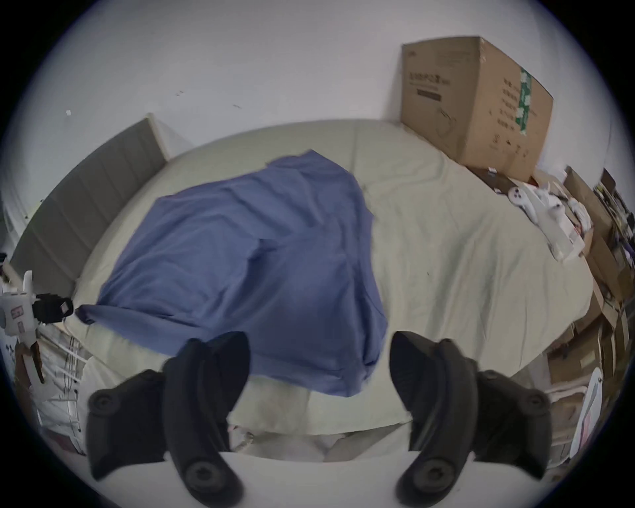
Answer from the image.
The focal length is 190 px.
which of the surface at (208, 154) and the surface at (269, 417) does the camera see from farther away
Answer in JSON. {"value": "surface at (208, 154)"}
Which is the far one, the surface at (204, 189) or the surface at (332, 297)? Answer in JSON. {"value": "surface at (204, 189)"}
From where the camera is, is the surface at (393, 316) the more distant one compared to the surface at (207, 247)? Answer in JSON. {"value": false}
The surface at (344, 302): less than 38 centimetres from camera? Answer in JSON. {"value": true}
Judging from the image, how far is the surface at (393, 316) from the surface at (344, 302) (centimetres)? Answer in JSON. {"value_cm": 6.6}
